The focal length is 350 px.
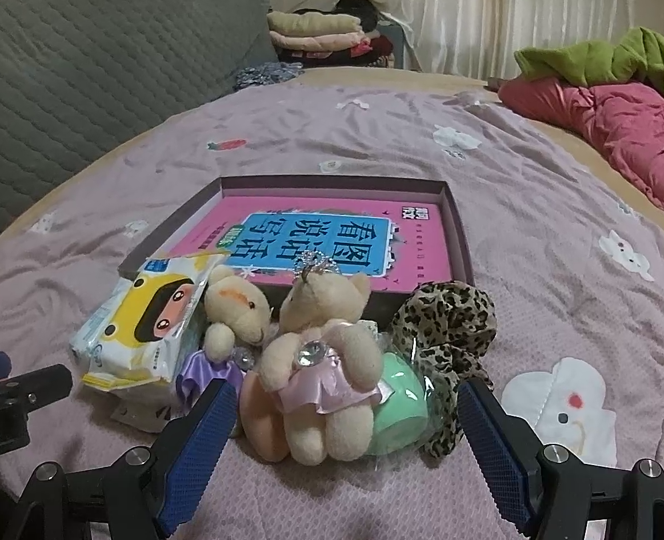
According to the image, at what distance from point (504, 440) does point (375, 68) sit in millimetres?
1878

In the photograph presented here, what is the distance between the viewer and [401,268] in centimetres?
31.3

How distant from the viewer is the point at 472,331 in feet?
0.68

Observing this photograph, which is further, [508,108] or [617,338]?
[508,108]

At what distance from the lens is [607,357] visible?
21.6cm

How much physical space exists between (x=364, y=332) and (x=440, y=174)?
0.36 meters

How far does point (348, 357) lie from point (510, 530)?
13.2cm

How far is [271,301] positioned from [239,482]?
129mm

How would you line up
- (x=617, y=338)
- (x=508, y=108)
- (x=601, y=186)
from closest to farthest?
1. (x=617, y=338)
2. (x=601, y=186)
3. (x=508, y=108)

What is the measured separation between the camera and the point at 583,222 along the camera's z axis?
383 millimetres

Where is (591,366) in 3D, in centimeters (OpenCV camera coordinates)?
(19.9, 7.3, 21.1)

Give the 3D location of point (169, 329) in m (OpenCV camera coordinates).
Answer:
(-0.096, 0.034, 0.191)

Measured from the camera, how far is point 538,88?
0.83 meters

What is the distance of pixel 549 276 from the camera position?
11.85 inches

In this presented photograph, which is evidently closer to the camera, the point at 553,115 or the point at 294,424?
the point at 294,424

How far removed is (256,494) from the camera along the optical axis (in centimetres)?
16.2

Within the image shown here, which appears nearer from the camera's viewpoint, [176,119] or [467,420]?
[467,420]

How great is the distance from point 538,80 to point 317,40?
126.6 cm

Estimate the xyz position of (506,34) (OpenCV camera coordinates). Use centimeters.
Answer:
(129.7, -184.6, 202.6)

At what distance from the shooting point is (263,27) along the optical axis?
1500 millimetres

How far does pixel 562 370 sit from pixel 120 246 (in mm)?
467

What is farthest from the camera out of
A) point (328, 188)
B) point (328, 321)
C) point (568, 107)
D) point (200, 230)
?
point (568, 107)

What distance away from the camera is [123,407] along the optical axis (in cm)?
20.3
